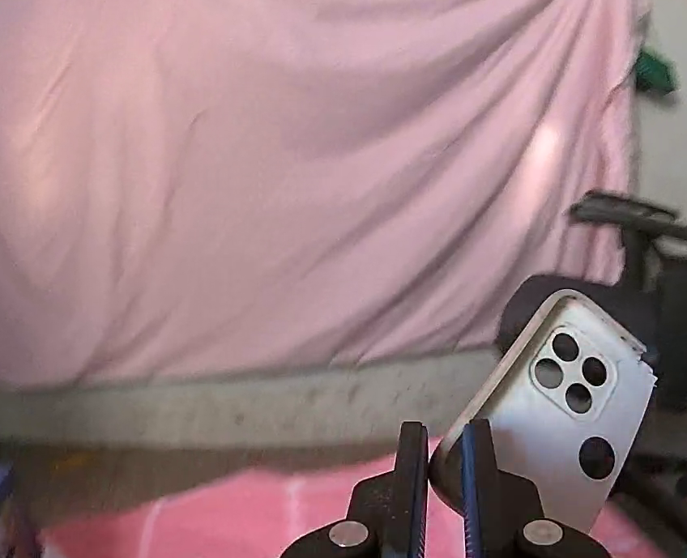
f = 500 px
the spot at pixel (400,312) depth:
46 inches.
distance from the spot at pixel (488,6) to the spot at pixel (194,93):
28 inches.
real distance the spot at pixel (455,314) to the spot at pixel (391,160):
16 inches.
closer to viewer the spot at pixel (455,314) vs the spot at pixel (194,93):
The spot at pixel (194,93).
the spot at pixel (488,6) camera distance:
41 inches.
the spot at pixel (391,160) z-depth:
43 inches.
